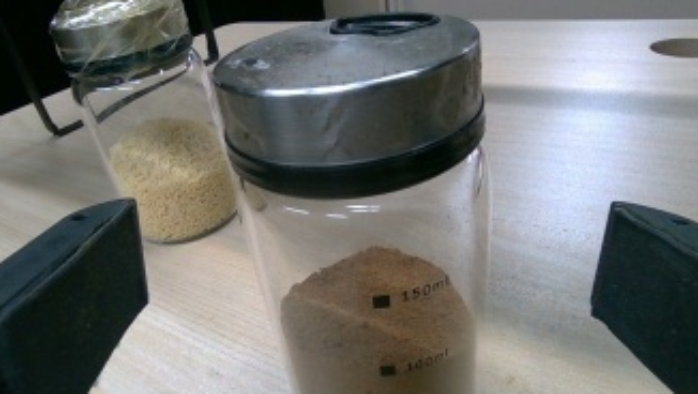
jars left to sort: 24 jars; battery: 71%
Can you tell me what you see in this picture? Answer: Two glass jars with metal lids stand on a light wood-grain surface, the nearer one holding brown powder and the one behind it pale yellow grains, with my dark gripper fingers at either side.
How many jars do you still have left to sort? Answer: 24 jars
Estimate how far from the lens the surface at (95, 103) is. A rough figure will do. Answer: Approximately 19 centimeters.
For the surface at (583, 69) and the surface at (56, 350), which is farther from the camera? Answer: The surface at (583, 69).
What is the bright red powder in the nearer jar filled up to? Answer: The powder is brown, not bright red.
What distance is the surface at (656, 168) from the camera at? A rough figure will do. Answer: Approximately 24 centimeters.
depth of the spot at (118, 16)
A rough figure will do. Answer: Approximately 17 centimeters.
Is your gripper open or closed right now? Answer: My gripper is open.
